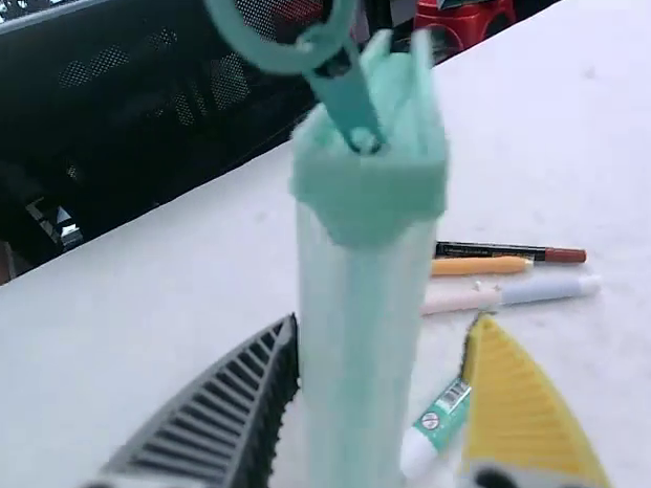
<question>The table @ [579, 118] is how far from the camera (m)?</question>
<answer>0.429 m</answer>
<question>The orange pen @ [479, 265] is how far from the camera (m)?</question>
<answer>0.327 m</answer>
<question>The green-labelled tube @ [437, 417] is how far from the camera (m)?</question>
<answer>0.242 m</answer>
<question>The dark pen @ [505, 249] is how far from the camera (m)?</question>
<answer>0.332 m</answer>
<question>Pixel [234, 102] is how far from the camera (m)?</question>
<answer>0.624 m</answer>
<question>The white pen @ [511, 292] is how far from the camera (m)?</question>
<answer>0.304 m</answer>
